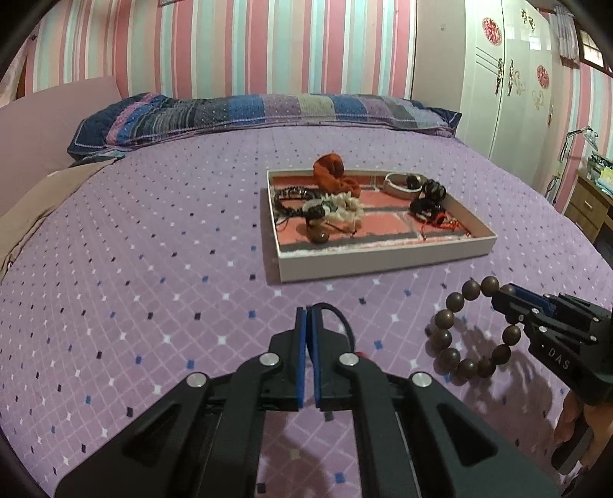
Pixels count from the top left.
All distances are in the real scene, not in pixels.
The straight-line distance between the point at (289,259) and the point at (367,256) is 8.0 centimeters.
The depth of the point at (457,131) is 108.7 centimeters.
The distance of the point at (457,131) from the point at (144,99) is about 197.7 centimeters.
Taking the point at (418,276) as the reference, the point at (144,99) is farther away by 74.9 centimeters.
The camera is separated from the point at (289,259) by 22.3 centimeters.
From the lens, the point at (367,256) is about 23.8 centimeters away.
